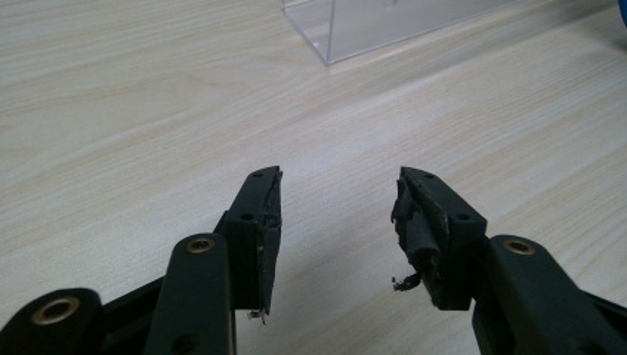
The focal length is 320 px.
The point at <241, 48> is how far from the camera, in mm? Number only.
199
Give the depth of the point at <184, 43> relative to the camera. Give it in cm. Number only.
20.0
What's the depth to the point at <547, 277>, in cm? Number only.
5.7
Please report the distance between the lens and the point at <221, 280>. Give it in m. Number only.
0.059
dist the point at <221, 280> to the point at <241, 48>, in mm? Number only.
174
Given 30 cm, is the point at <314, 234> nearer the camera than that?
Yes
